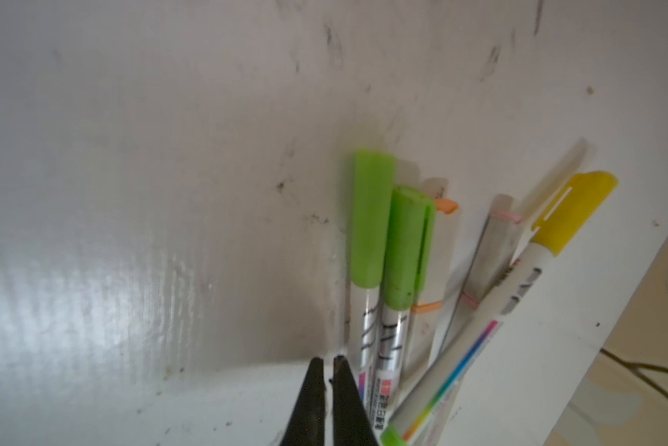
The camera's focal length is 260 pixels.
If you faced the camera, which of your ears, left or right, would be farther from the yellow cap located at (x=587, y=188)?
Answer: right
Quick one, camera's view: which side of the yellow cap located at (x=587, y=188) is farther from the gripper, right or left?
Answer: right
